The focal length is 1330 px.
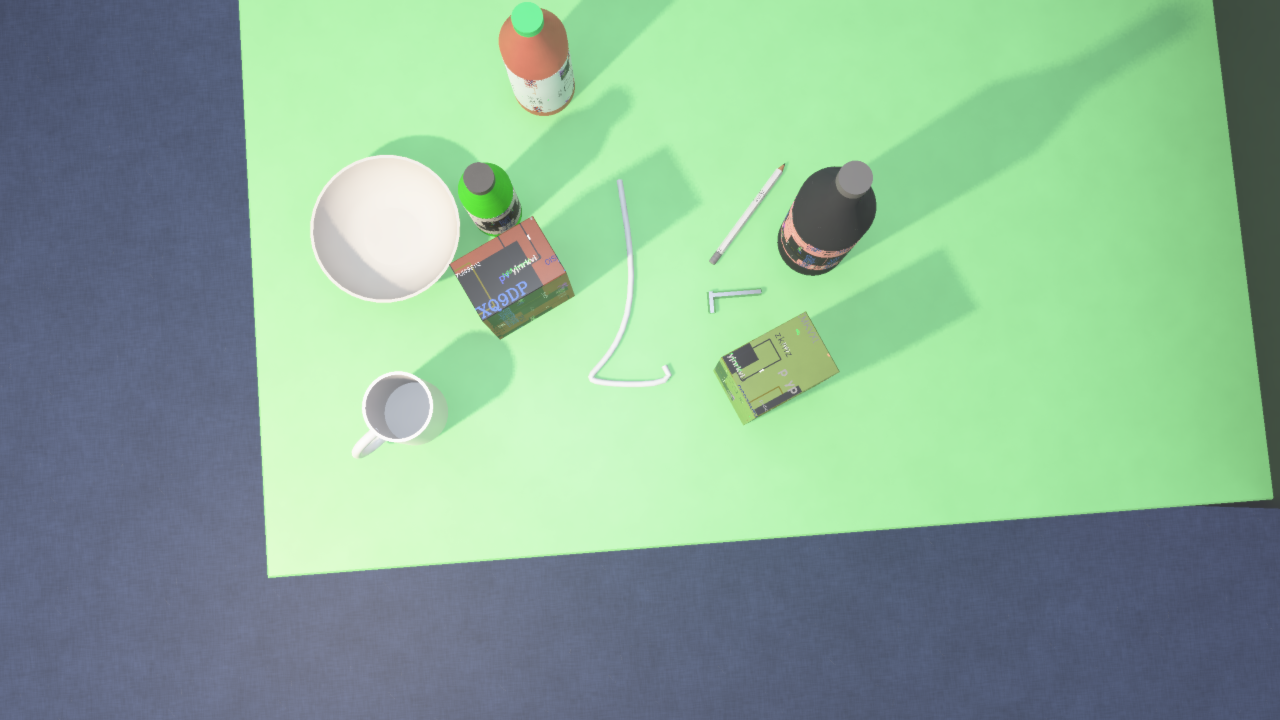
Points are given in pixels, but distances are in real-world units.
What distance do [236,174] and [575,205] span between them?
1135mm

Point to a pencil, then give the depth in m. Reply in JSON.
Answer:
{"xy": [746, 215], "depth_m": 1.446}

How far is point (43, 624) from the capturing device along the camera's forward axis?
7.539ft

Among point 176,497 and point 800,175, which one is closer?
point 800,175

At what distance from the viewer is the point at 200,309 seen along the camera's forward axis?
234.9 centimetres

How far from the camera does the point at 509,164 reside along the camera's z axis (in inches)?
57.47

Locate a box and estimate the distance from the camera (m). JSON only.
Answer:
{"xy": [775, 368], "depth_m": 1.284}

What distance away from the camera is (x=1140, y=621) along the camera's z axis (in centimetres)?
229.2

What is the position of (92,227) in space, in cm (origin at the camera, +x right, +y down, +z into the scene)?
(-97.3, -23.5, 236.4)

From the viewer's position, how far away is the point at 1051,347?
143.9 centimetres

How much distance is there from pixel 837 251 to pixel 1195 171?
455 millimetres

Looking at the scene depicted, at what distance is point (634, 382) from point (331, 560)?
375 mm

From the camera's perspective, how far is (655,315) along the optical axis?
4.735 feet

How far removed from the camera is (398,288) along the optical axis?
4.684ft

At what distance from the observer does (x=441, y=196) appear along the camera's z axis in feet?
4.683

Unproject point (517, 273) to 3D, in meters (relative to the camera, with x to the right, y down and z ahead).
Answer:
(-0.118, -0.084, 1.286)

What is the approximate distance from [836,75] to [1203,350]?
1.630ft

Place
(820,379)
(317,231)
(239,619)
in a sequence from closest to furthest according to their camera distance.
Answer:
(820,379), (317,231), (239,619)
